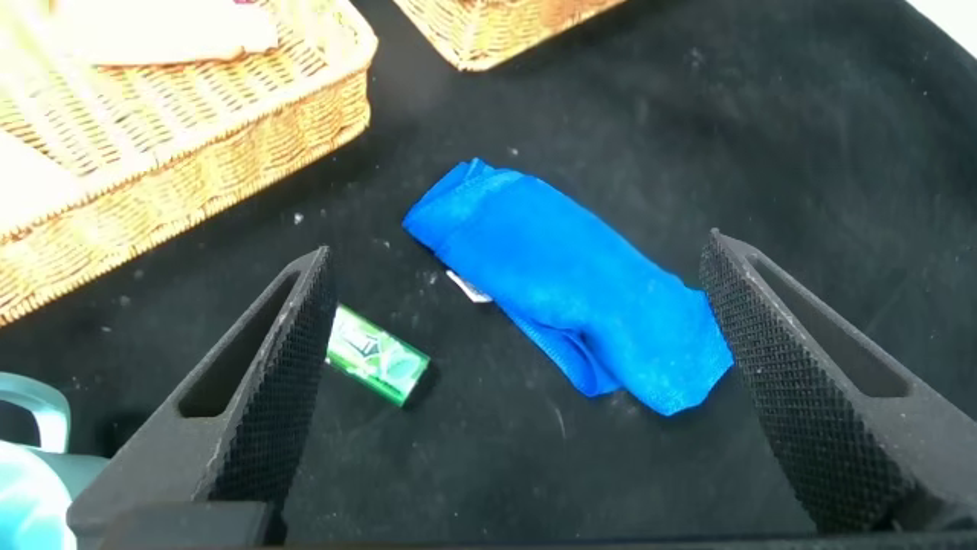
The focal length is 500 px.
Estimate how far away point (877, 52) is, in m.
0.51
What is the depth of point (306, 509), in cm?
24.7
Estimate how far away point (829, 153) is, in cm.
43.5
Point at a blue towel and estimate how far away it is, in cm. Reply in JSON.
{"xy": [580, 298], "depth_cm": 26.9}
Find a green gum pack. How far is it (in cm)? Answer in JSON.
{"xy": [374, 356], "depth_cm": 26.6}
